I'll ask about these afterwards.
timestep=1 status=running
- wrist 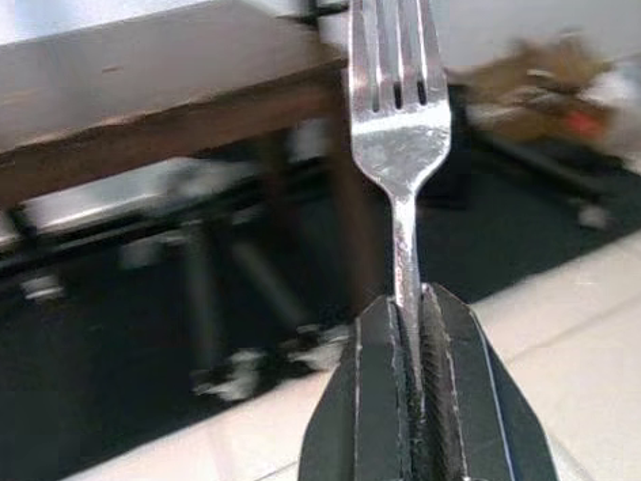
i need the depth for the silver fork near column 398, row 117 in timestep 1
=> About 130 millimeters
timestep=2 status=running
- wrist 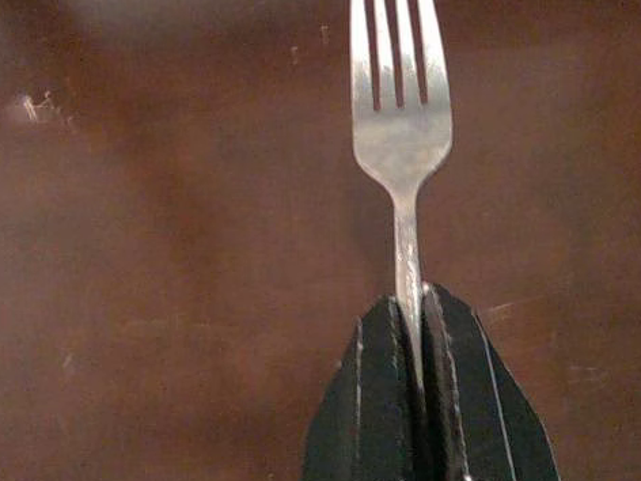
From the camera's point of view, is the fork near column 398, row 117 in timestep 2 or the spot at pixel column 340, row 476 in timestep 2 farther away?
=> The fork near column 398, row 117 in timestep 2
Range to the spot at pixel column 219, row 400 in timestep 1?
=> About 1055 millimeters
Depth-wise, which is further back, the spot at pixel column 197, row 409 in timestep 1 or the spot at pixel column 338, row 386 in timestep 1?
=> The spot at pixel column 197, row 409 in timestep 1
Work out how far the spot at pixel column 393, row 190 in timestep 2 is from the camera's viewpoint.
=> About 117 millimeters
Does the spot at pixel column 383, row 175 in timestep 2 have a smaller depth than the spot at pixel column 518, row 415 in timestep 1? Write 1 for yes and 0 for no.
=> 0
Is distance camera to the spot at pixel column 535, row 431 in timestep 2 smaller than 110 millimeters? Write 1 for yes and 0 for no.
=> 1
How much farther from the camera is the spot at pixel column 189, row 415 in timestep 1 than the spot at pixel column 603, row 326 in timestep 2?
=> 889 millimeters
